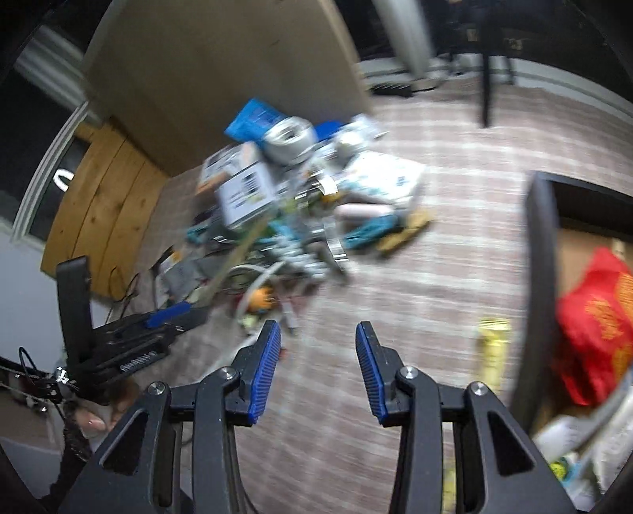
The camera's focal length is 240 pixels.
Check: pixel (219, 345) nearer than 49 cm to camera?
[A] No [B] Yes
[B]
Checking: how far is pixel (219, 345) from pixel (345, 151)?
[A] 18.9 cm [B] 38.1 cm [C] 26.8 cm [D] 13.3 cm
[C]
In this picture, how far from the camera is pixel (330, 155)?
[A] 44.8 cm [B] 26.0 cm [C] 15.1 cm [D] 8.8 cm
[B]
